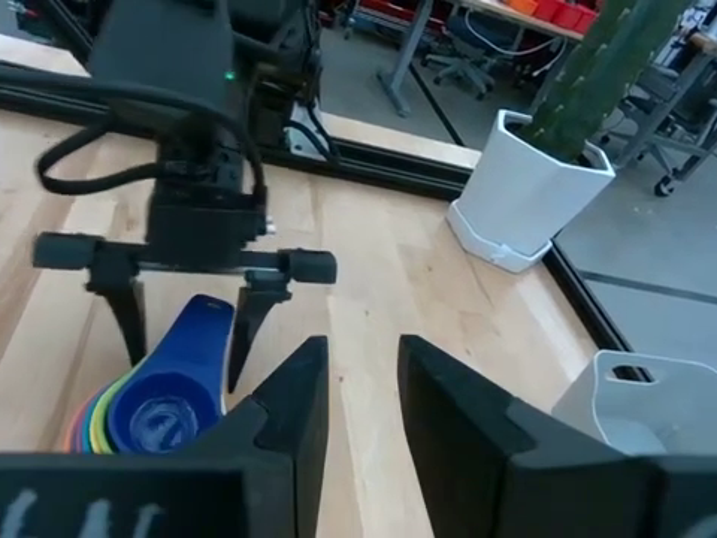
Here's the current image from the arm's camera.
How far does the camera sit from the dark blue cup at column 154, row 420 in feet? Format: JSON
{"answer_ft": 0.8}
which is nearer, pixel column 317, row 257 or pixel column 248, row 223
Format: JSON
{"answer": "pixel column 248, row 223"}
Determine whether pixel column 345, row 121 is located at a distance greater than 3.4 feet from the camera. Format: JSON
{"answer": false}
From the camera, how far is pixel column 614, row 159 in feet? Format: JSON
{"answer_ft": 12.0}
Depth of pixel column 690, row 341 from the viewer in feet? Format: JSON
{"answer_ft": 7.6}
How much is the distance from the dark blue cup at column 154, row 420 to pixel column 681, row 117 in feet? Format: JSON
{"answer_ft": 13.6}
